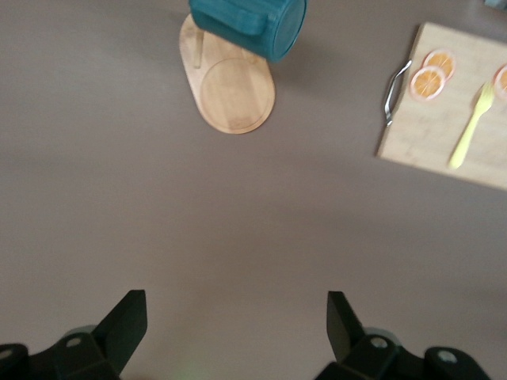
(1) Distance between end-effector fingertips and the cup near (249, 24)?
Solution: Estimated at 27.4 centimetres.
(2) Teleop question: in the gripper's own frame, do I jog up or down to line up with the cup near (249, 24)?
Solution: Shift up.
